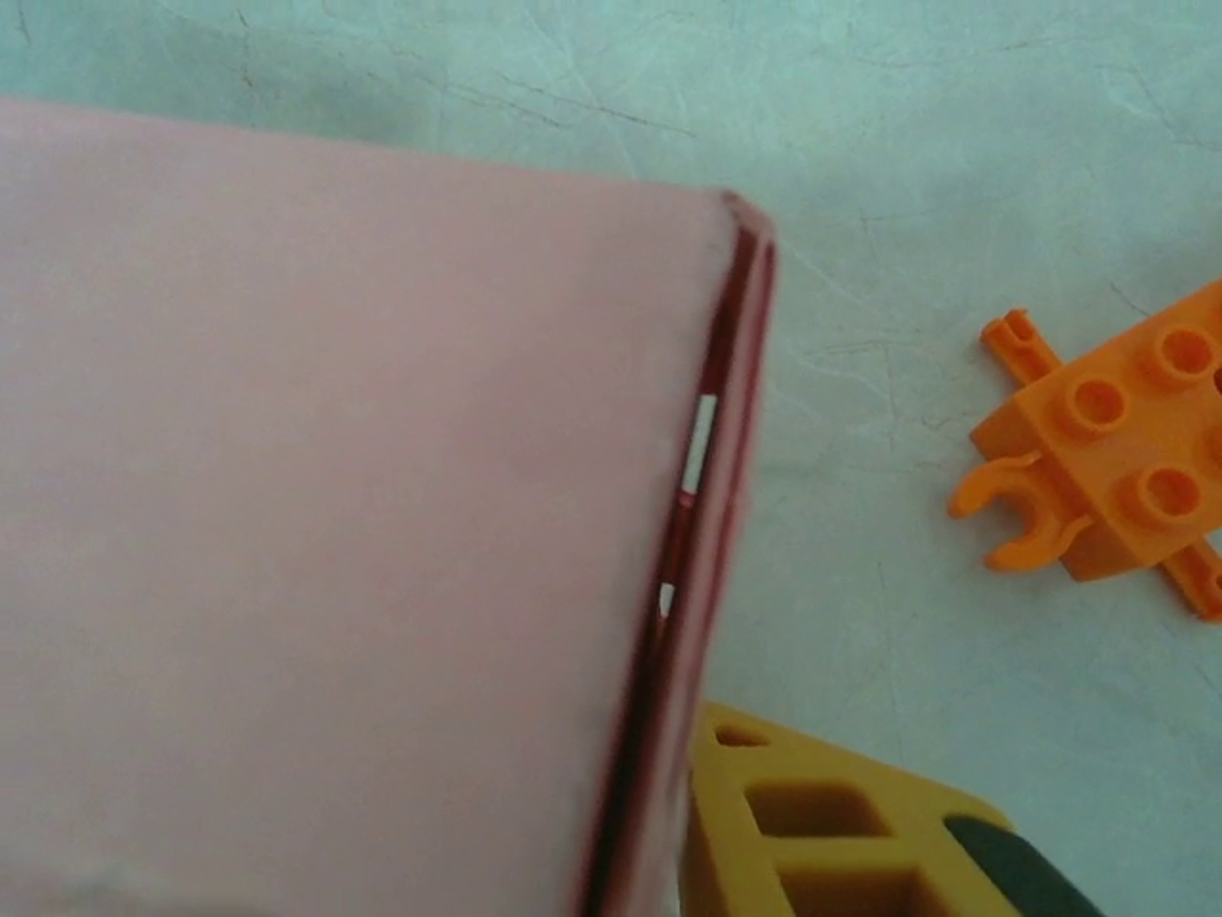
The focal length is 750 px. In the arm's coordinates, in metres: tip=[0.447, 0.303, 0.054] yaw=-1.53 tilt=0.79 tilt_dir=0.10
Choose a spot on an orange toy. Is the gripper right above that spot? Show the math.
Orange toy: pixel (1117, 461)
Spot straight below the gripper: (627, 736)
Error right in the picture ≈ 0.077 m
Error up in the picture ≈ 0.038 m
Picture right, in the arm's axes = (cos(yaw), sin(yaw)) = (cos(-1.53), sin(-1.53)) = (0.041, -0.999)
Picture up, in the arm's axes = (-sin(yaw), cos(yaw)) = (0.999, 0.041)
Move = error right · picture right + error up · picture up = 0.077 · (0.041, -0.999) + 0.038 · (0.999, 0.041) = (0.041, -0.075) m
New position = tip + move = (0.447, 0.303) + (0.041, -0.075) = (0.488, 0.228) m
Distance to move = √(0.041² + (-0.075)²) = 0.085 m
Lined up (within 0.02 m)? 0.085 ≥ 0.02, so no
